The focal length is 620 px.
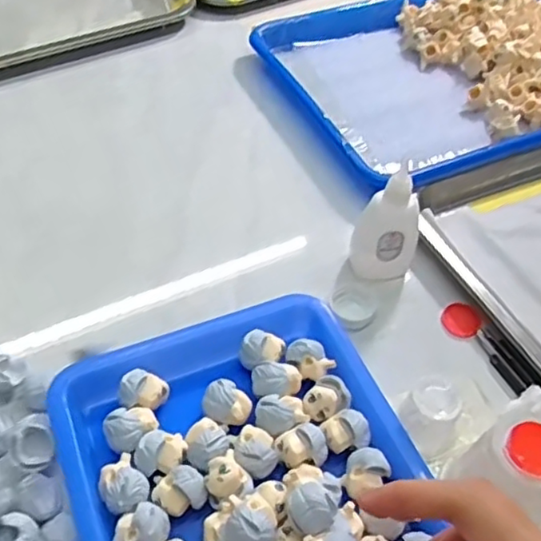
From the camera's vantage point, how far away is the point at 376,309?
1.394ft

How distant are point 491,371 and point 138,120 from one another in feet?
1.16

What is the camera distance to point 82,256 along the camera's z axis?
17.71 inches

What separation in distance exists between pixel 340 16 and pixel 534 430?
0.47 m

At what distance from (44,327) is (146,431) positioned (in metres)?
0.12

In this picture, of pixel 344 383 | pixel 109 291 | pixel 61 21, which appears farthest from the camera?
pixel 61 21

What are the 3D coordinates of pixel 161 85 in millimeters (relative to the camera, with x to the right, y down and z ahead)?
(-102, -173, 580)

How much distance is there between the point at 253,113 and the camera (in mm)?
555

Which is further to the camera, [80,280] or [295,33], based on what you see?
[295,33]

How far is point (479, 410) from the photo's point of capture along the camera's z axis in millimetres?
372

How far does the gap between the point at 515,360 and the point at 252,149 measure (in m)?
0.27

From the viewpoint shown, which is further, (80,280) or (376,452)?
(80,280)

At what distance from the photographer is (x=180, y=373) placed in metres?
0.37

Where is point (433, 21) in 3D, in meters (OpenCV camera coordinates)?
(0.158, -0.241, 0.606)

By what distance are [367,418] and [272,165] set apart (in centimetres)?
24.3

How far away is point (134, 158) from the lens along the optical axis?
509 mm

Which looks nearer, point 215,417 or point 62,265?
point 215,417

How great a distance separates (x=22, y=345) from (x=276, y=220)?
0.20 meters

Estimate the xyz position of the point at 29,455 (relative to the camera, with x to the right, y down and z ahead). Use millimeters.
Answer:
(-128, 98, 328)

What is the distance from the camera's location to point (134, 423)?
33.6cm

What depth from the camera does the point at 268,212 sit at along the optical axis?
0.48 meters

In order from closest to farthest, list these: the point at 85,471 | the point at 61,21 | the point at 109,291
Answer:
the point at 85,471
the point at 109,291
the point at 61,21

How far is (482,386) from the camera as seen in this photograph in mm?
387
